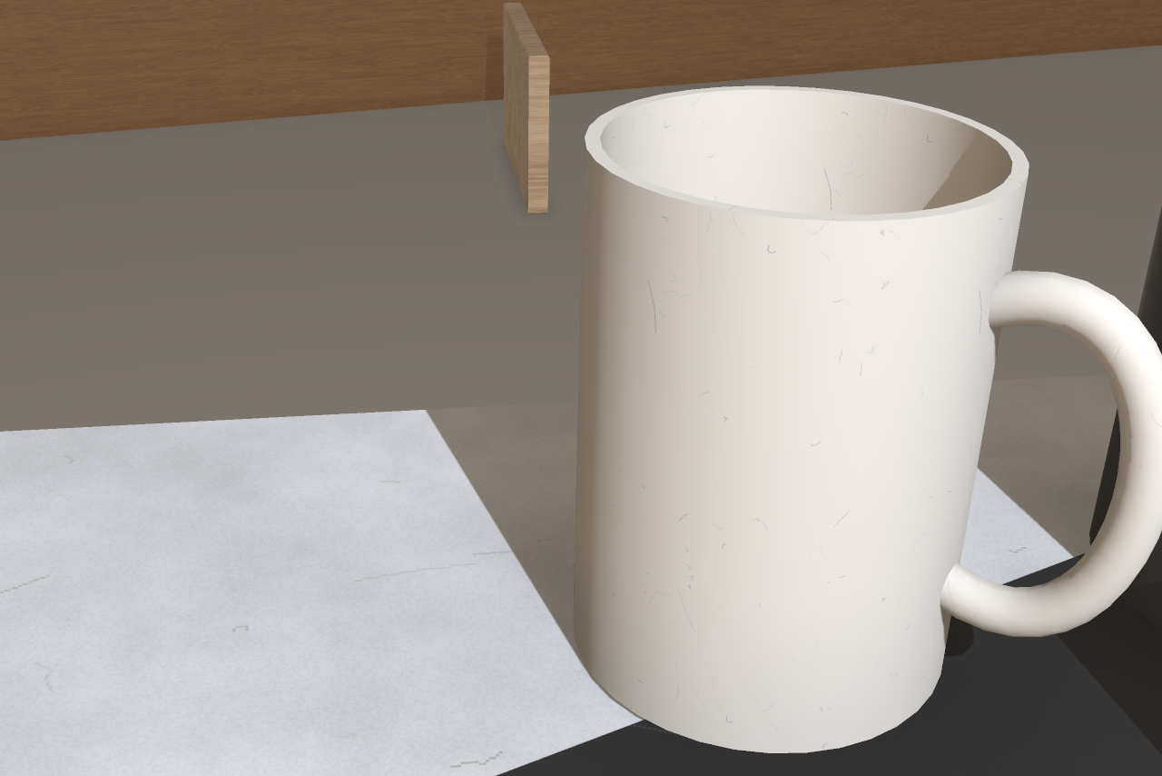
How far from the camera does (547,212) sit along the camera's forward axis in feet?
9.699

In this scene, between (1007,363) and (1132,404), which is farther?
(1007,363)

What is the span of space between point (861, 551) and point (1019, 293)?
0.055 m

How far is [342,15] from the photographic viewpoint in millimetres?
3485

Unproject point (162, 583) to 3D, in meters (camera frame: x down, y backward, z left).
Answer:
(0.046, -0.332, 0.099)

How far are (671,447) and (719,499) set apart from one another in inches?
0.51

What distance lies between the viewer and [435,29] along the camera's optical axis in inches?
141.13

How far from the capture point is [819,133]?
0.306 m

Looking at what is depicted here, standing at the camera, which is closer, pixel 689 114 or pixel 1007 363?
pixel 689 114

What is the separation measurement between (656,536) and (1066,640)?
111 mm

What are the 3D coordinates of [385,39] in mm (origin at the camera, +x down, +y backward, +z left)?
(-882, -3550, 495)

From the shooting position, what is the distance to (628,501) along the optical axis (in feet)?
0.896

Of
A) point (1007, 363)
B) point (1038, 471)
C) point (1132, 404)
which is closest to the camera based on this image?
point (1132, 404)

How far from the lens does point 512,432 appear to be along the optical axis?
15.82 inches

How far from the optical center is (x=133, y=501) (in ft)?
1.196

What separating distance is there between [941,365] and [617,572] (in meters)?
0.077

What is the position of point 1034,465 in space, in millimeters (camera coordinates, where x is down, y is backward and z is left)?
(22, -391, -127)

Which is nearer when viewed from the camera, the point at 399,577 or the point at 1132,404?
the point at 1132,404

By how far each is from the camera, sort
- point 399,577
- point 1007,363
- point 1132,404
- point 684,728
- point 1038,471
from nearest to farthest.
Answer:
point 1132,404 < point 684,728 < point 399,577 < point 1038,471 < point 1007,363

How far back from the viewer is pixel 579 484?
295 mm

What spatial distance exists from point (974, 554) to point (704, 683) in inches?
4.12

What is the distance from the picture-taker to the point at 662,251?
245 millimetres

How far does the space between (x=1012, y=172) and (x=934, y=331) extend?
0.035 meters
